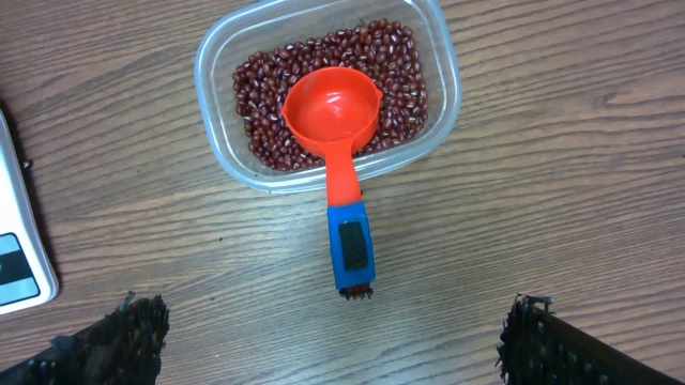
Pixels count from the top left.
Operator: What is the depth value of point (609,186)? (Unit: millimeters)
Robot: 283 millimeters
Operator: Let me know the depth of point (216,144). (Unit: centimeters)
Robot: 21.4 centimeters
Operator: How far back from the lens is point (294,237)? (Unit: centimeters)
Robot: 28.9 centimeters
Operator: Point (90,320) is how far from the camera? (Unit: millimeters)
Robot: 295 millimeters
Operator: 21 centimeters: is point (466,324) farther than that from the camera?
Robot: yes
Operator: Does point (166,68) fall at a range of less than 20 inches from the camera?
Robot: yes
